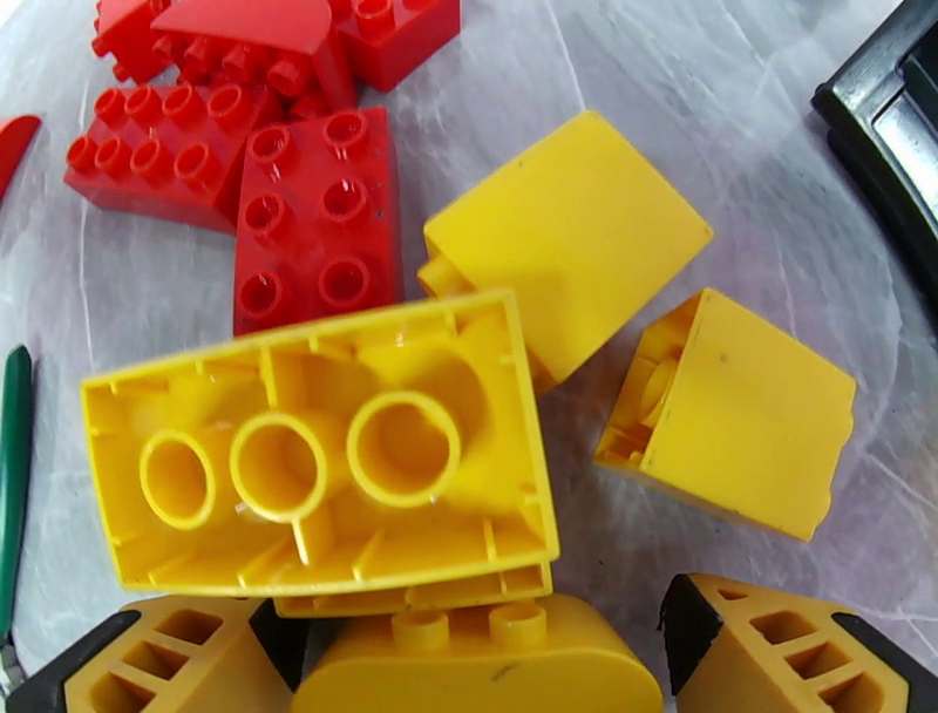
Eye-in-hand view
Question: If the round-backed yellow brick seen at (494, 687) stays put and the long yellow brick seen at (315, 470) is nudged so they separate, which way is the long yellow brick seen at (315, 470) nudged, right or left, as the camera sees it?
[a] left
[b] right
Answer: [a] left

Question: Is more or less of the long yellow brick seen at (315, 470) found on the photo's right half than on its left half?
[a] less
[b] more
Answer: [a] less

